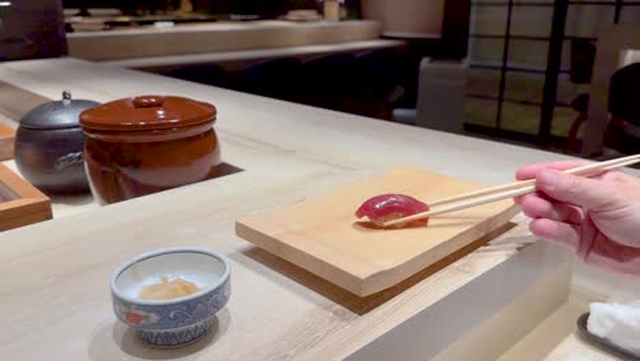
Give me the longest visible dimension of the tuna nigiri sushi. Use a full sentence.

The estimated length of the tuna nigiri sushi is 6.9 centimetres.

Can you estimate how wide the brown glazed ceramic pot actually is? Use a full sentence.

The estimated width of the brown glazed ceramic pot is 15.4 centimetres.

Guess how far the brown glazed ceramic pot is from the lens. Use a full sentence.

The brown glazed ceramic pot lies at roughly 102.7 centimetres from the camera.

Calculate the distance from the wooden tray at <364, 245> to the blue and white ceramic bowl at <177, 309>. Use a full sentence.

The segment joining the wooden tray at <364, 245> and the blue and white ceramic bowl at <177, 309> has a length of 19.1 centimetres.

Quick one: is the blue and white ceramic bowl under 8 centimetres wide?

nope

